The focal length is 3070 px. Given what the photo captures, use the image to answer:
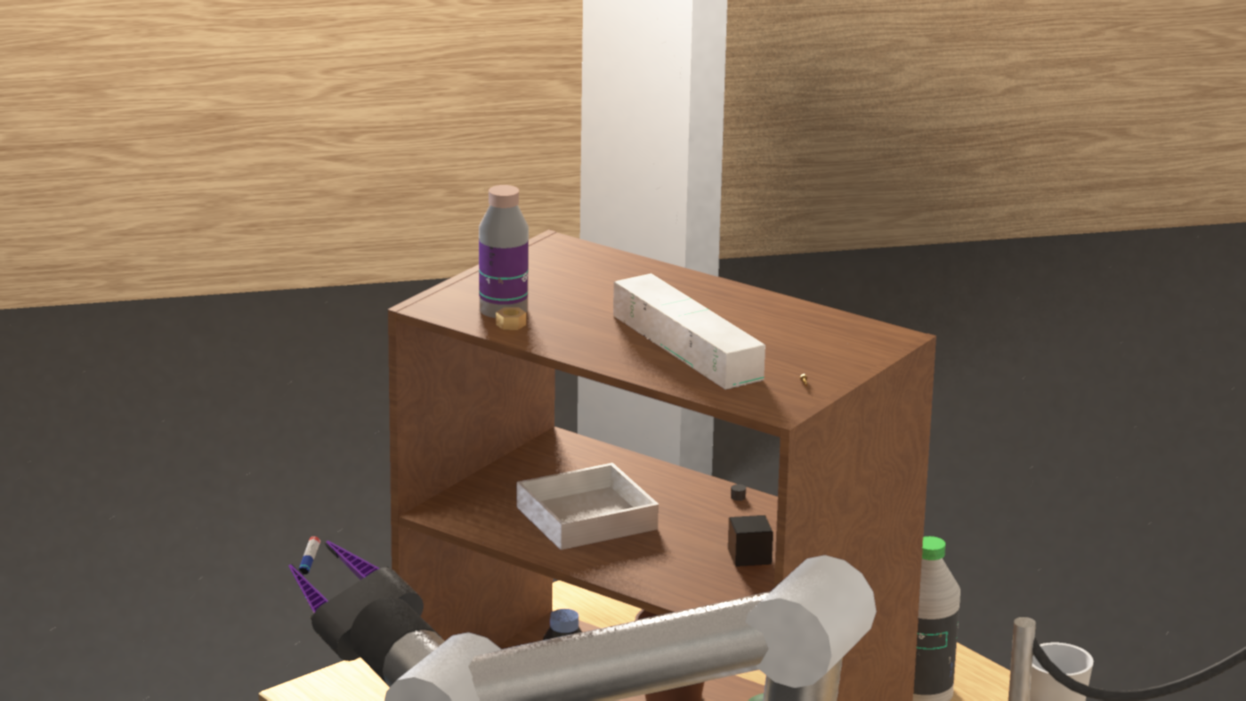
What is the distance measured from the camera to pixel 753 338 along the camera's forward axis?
9.644 feet

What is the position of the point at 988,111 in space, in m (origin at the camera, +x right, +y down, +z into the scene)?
(0.814, -0.532, 6.845)

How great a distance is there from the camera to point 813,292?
6671 millimetres

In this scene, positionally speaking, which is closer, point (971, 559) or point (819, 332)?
point (819, 332)

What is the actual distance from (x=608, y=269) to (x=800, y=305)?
8.46 inches

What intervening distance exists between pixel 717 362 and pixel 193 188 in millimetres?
3727

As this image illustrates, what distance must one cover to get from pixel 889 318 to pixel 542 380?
327.9 cm

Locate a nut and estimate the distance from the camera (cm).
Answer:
[511, 318], 303.8 cm

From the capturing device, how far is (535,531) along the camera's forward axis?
123.89 inches

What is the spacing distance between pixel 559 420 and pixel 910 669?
9.488 feet

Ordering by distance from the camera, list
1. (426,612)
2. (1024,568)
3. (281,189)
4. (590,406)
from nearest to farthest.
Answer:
(426,612) < (1024,568) < (590,406) < (281,189)

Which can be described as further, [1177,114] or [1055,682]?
[1177,114]

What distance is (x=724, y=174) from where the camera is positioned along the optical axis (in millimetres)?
6761

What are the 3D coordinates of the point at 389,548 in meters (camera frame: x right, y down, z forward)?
(-0.421, 0.357, 5.533)

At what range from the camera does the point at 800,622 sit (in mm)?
2679

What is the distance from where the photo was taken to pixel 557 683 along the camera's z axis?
2.73 metres

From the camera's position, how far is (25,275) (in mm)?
6488

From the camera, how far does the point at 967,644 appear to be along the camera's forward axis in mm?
5246

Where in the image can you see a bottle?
(503, 253)
